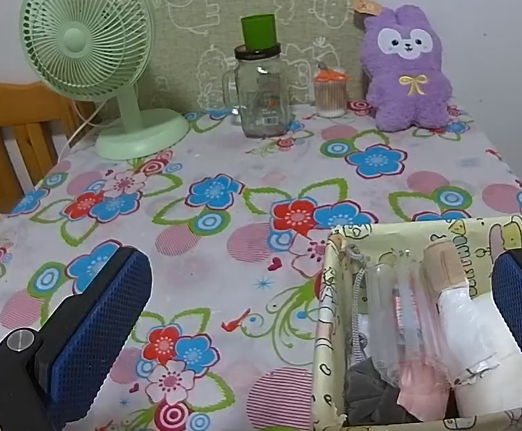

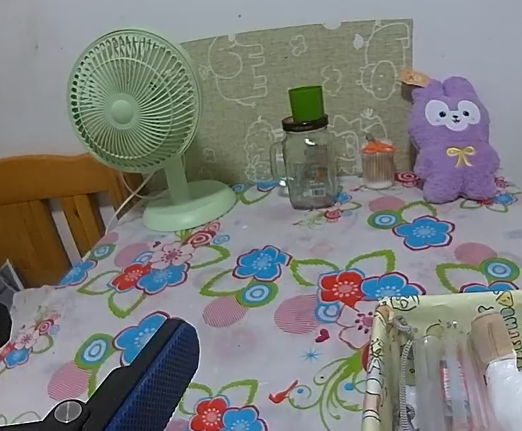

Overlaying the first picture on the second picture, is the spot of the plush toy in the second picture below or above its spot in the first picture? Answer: below
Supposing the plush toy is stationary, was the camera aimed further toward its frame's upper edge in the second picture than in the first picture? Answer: yes
